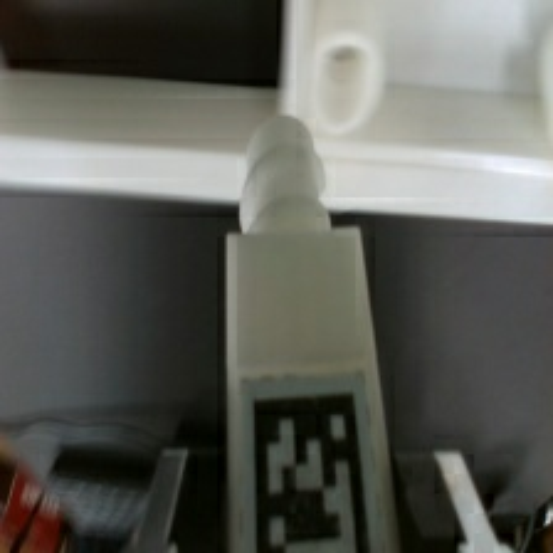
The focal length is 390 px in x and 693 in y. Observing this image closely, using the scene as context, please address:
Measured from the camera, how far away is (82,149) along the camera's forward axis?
0.208 metres

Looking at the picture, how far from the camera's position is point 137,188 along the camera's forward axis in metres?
0.215

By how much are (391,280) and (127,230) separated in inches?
7.73

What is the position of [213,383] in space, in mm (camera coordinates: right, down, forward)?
(-67, 63, 390)

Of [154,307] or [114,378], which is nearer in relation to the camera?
[154,307]

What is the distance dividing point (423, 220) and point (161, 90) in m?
0.172

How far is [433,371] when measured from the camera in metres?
0.355

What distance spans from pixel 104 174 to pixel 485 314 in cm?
27.9

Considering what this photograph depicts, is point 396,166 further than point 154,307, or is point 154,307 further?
point 154,307

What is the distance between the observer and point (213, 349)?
35.7 centimetres

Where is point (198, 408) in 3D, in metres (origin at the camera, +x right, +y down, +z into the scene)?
(-0.088, 0.082, 0.419)

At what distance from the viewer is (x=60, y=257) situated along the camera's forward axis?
0.304 meters

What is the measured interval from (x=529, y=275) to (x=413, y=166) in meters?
0.142

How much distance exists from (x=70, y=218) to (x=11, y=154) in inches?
2.79

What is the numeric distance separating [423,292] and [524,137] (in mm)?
111

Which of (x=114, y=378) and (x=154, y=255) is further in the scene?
(x=114, y=378)

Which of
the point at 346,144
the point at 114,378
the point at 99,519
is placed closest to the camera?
the point at 346,144

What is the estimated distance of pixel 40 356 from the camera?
0.378m

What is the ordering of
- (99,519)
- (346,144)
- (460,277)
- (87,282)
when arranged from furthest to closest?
(99,519) > (87,282) > (460,277) > (346,144)

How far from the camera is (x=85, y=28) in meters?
0.207

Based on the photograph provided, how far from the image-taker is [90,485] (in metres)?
0.489

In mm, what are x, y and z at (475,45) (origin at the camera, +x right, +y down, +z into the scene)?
(97, -64, 196)

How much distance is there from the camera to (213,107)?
217 mm
